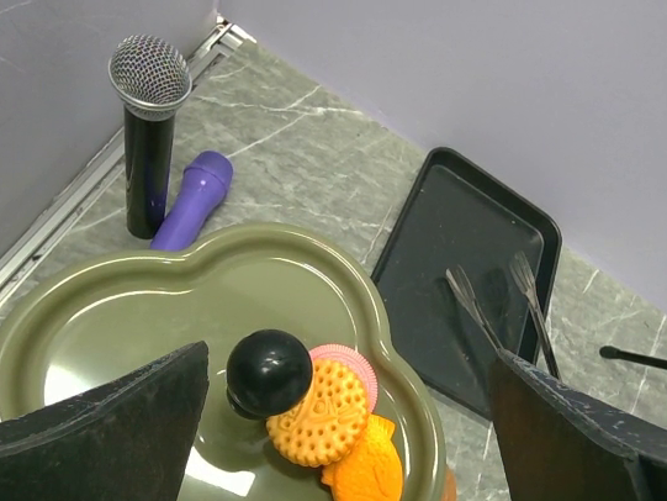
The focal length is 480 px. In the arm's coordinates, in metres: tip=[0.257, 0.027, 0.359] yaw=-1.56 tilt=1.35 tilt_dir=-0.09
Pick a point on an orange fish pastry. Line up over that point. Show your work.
Orange fish pastry: at (365, 481)
Going straight down, the gripper lands at: (320, 376)
Gap right in the image ≈ 0.042 m
Gap up in the image ≈ -0.028 m
Image right, in the arm's axes = (cos(yaw), sin(yaw)) = (cos(-1.56), sin(-1.56)) = (0.011, -1.000)
Image up, in the arm's axes = (-sin(yaw), cos(yaw)) = (1.000, 0.011)
Move = gap right × image right + gap up × image up = 0.042 × (0.011, -1.000) + (-0.028) × (1.000, 0.011) = (-0.028, -0.042) m
New position = tip + move = (0.257, 0.027) + (-0.028, -0.042) = (0.229, -0.015) m
Distance to move = √((-0.028)² + (-0.042)²) = 0.050 m
Lined up before moving (within 0.02 m)? 0.050 ≥ 0.02, so no
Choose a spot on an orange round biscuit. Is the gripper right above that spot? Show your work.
Orange round biscuit: at (316, 432)
Going straight down, the gripper lands at: (320, 376)
Gap right in the image ≈ 0.015 m
Gap up in the image ≈ -0.010 m
Image right, in the arm's axes = (cos(yaw), sin(yaw)) = (cos(-1.56), sin(-1.56)) = (0.011, -1.000)
Image up, in the arm's axes = (-sin(yaw), cos(yaw)) = (1.000, 0.011)
Move = gap right × image right + gap up × image up = 0.015 × (0.011, -1.000) + (-0.010) × (1.000, 0.011) = (-0.010, -0.015) m
New position = tip + move = (0.257, 0.027) + (-0.010, -0.015) = (0.247, 0.012) m
Distance to move = √((-0.010)² + (-0.015)²) = 0.018 m
Lined up (within 0.02 m)? 0.018 < 0.02, so yes
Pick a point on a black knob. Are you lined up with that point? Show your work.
Black knob: at (270, 364)
Going straight down, the gripper lands at: (320, 376)
Gap right in the image ≈ -0.020 m
Gap up in the image ≈ 0.000 m
Image right, in the arm's axes = (cos(yaw), sin(yaw)) = (cos(-1.56), sin(-1.56)) = (0.011, -1.000)
Image up, in the arm's axes = (-sin(yaw), cos(yaw)) = (1.000, 0.011)
Move = gap right × image right + gap up × image up = -0.020 × (0.011, -1.000) + 0.000 × (1.000, 0.011) = (0.000, 0.020) m
New position = tip + move = (0.257, 0.027) + (0.000, 0.020) = (0.257, 0.047) m
Distance to move = √(0.000² + 0.020²) = 0.02000 m
Lined up (within 0.02 m)? 0.02000 ≥ 0.02, so no
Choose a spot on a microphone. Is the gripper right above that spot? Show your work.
Microphone: at (149, 70)
Going straight down, the gripper lands at: (320, 376)
Gap right in the image ≈ -0.097 m
Gap up in the image ≈ 0.222 m
Image right, in the arm's axes = (cos(yaw), sin(yaw)) = (cos(-1.56), sin(-1.56)) = (0.011, -1.000)
Image up, in the arm's axes = (-sin(yaw), cos(yaw)) = (1.000, 0.011)
Move = gap right × image right + gap up × image up = -0.097 × (0.011, -1.000) + 0.222 × (1.000, 0.011) = (0.221, 0.099) m
New position = tip + move = (0.257, 0.027) + (0.221, 0.099) = (0.478, 0.126) m
Distance to move = √(0.221² + 0.099²) = 0.242 m
Lined up (within 0.02 m)? 0.242 ≥ 0.02, so no
